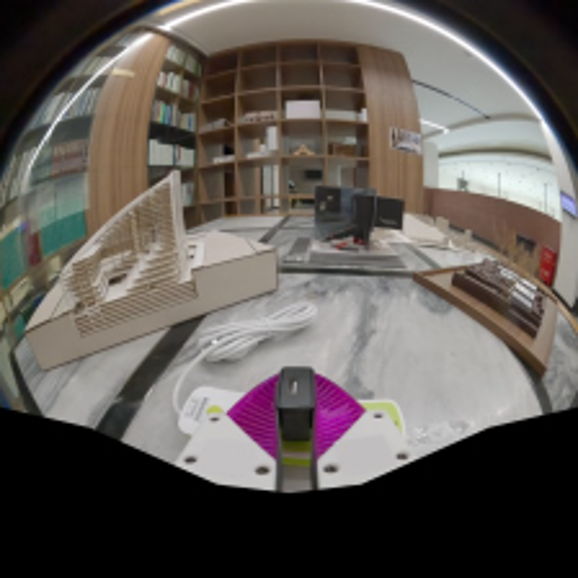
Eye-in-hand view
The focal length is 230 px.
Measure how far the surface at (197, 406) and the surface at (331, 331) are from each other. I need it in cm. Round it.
23 cm.
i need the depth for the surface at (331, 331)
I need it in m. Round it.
0.34 m.
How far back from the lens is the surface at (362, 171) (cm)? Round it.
280 cm.
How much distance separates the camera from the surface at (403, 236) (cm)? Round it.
101 cm.
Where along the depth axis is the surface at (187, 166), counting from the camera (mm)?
2307 mm.
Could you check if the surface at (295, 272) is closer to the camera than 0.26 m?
No.
